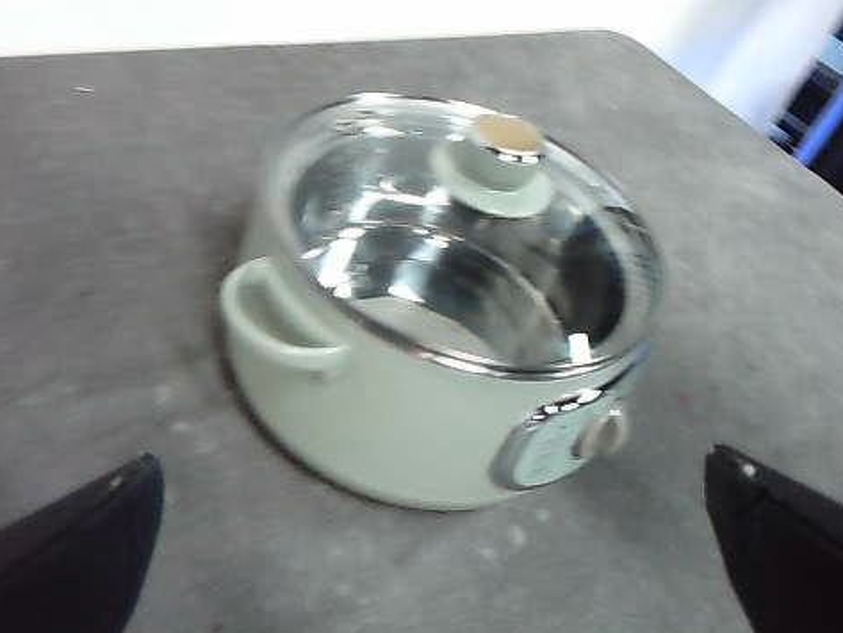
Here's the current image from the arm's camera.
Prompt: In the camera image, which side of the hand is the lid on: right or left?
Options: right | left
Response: right

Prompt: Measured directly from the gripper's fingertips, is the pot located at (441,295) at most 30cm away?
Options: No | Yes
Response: No

